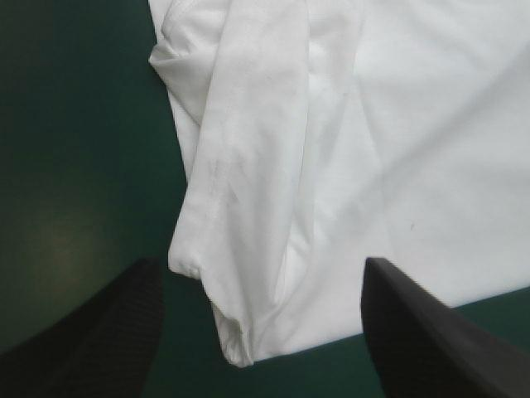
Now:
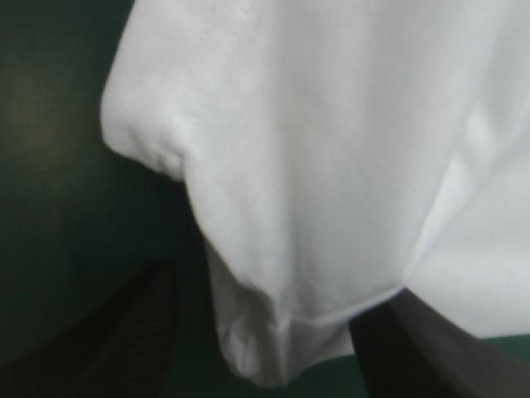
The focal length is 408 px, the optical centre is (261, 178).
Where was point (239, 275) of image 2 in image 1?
[225, 313]
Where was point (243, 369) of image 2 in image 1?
[234, 360]
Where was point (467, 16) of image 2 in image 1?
[280, 212]
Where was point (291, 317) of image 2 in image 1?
[248, 329]
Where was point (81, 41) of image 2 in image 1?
[160, 232]
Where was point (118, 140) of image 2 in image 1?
[175, 265]
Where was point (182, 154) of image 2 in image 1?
[198, 268]
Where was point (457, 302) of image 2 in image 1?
[328, 319]
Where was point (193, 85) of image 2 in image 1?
[200, 242]
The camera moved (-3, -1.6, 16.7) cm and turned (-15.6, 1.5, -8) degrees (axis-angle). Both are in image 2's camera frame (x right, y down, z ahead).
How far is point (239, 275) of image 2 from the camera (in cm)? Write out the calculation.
Match in image 1: (225, 313)
Lens distortion: small
Without the rotation = (225, 313) rotated by (15.6, -1.5, 8) degrees = (206, 191)
Disparity in y = 191 - 275 = -84 px
Pixels from centre = 191 - 178 = 13 px
Depth = (focal length × move down - pixels from centre × move ahead) / disparity = (408 × (-1.6) - 13 × 16.7) / (-84) = (-652.8 - 217.1) / (-84) = -869.9 / (-84) = 10.4 cm
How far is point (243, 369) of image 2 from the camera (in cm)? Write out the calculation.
Match in image 1: (234, 360)
Lens distortion: small
Without the rotation = (234, 360) rotated by (15.6, -1.5, 8) degrees = (210, 233)
Disparity in y = 233 - 369 = -136 px
Pixels from centre = 233 - 178 = 55 px
Depth = (focal length × move down - pixels from centre × move ahead) / disparity = (408 × (-1.6) - 55 × 16.7) / (-136) = (-652.8 - 918.5) / (-136) = -1571.3 / (-136) = 11.6 cm
